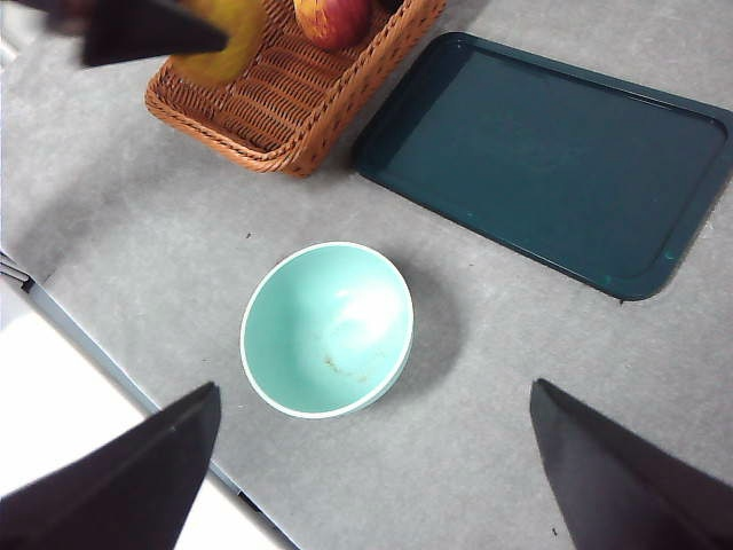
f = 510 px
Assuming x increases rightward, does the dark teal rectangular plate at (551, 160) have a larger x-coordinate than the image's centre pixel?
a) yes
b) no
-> a)
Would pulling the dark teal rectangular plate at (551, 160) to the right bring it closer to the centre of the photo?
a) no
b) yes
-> a)
